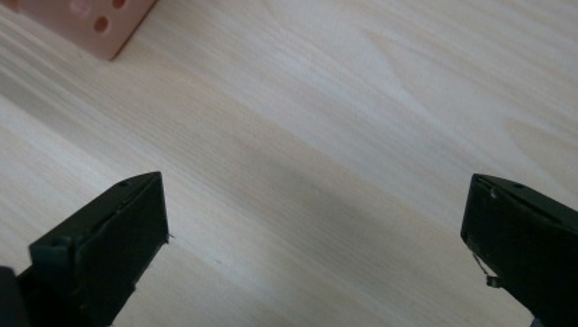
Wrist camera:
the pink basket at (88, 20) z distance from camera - 13.7 centimeters.
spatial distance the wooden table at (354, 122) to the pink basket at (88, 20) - 13.5 centimeters.
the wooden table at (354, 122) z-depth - 16.0 centimeters.
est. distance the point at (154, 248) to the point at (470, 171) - 15.0 centimeters.
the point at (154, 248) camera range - 8.2 centimeters.
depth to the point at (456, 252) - 15.1 centimeters.
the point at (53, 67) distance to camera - 16.9 centimeters.
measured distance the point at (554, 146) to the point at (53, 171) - 26.4 centimeters.
